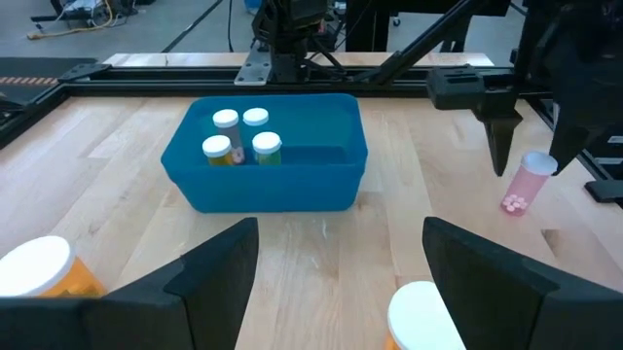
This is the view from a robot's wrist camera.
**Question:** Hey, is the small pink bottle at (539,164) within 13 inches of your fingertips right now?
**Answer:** Yes

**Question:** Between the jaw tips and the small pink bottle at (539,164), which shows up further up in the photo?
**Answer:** The small pink bottle at (539,164)

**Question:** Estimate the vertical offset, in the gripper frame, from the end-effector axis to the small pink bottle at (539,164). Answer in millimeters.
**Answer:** Down by 25 millimeters

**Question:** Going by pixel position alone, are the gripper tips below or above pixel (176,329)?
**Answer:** Above

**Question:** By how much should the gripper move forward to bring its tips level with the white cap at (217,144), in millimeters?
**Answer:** 193 millimeters

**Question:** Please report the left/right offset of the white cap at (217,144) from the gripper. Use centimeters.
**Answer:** Left by 10.2 centimeters

